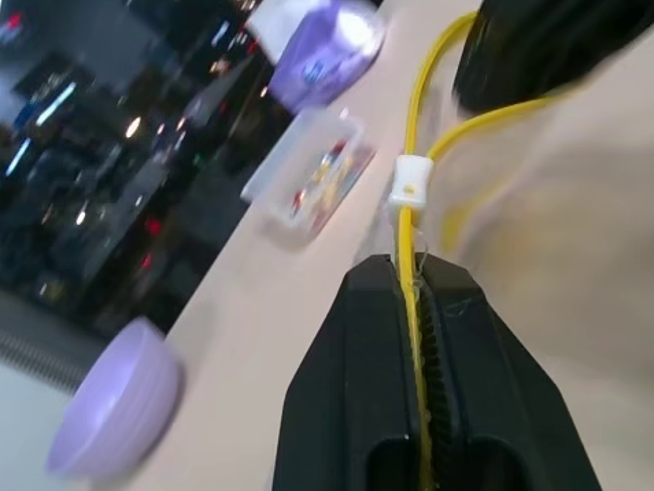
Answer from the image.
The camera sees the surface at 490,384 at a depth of 2.5 inches.
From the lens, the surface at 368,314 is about 2.9 inches away.
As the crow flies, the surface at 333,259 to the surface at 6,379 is 20.7 inches.
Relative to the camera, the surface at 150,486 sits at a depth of 15.9 inches.
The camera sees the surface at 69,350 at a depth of 28.3 inches.
